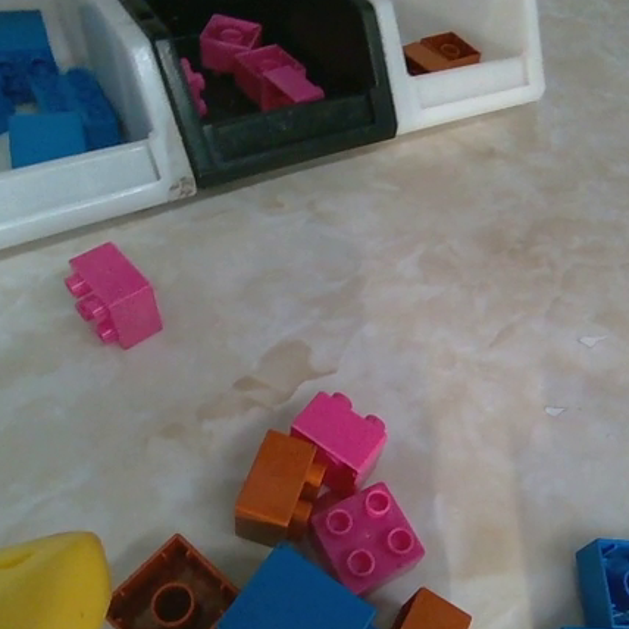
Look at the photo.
With respect to the TCP, which is closer, the black tray at pixel 297,138 or the lone magenta brick? lone magenta brick
how far to strafe and how far to raise or lower to aim at the white tray at pixel 62,182
Answer in centimetres. Digits only. Use signs: + is left and up. (+14.4, +3.0)
What forward advance puts the fingertips level with the white tray at pixel 62,182? Answer in centimetres. Digits only. 18.6
